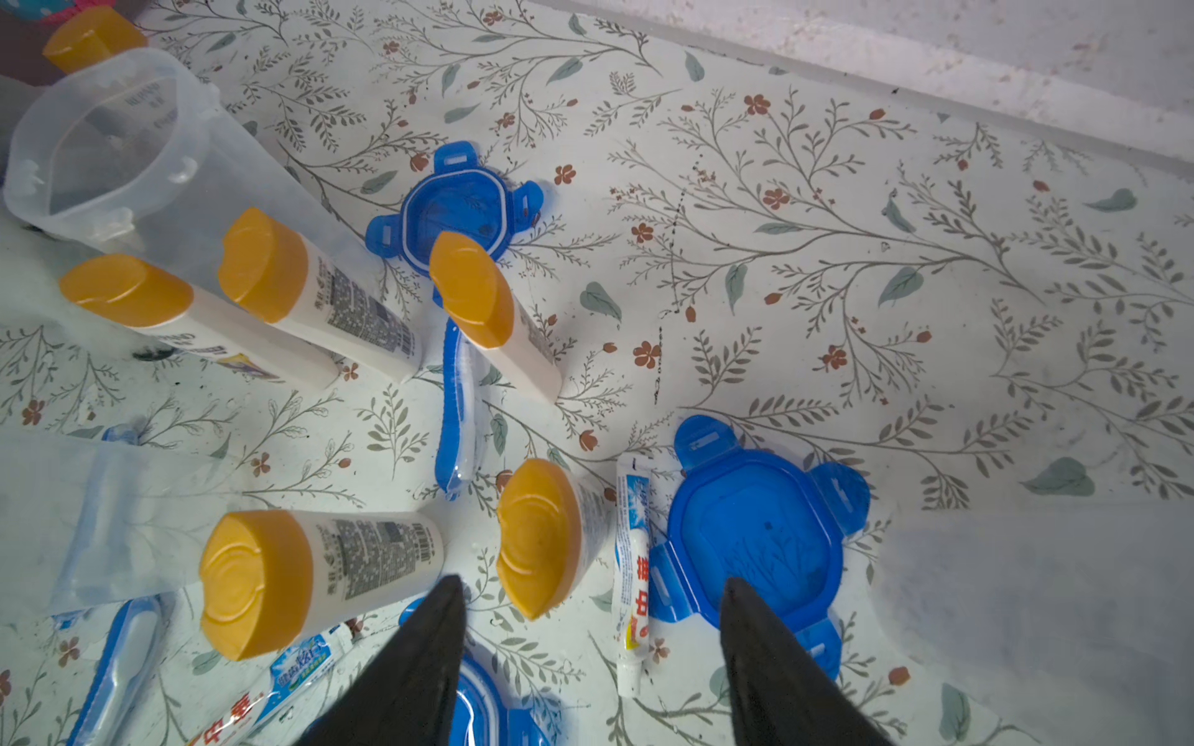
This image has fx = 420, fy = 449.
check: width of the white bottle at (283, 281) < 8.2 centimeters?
yes
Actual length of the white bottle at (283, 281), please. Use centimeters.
Approximately 11.4 centimeters.
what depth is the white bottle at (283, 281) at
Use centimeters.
Estimated at 17.1 centimeters.
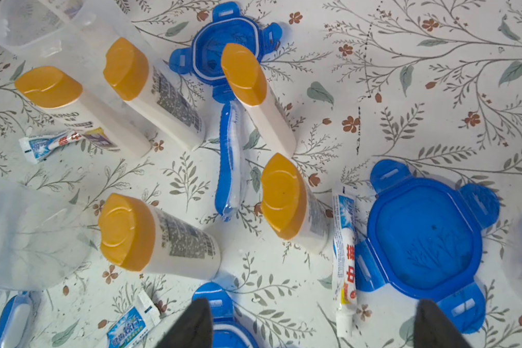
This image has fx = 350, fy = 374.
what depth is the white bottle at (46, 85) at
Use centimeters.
Estimated at 25.0 centimeters.
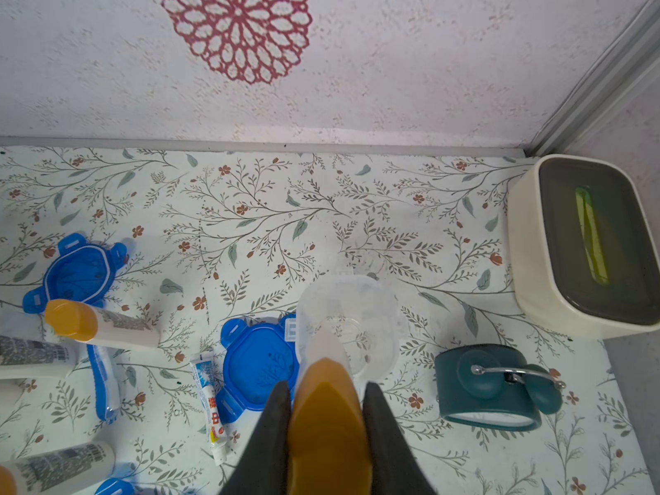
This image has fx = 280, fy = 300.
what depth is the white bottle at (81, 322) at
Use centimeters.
Estimated at 23.0 centimeters.
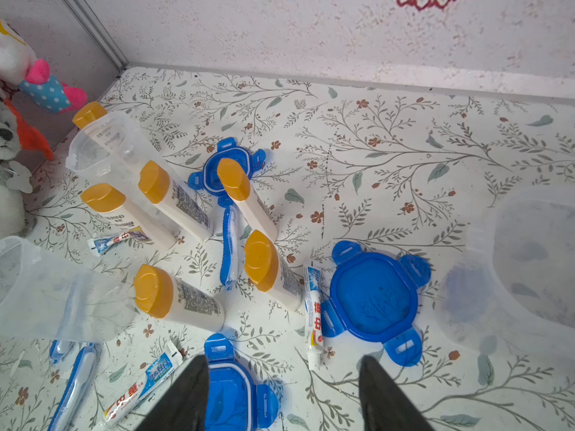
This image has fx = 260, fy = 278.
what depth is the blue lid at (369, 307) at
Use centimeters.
Estimated at 27.0 centimeters.
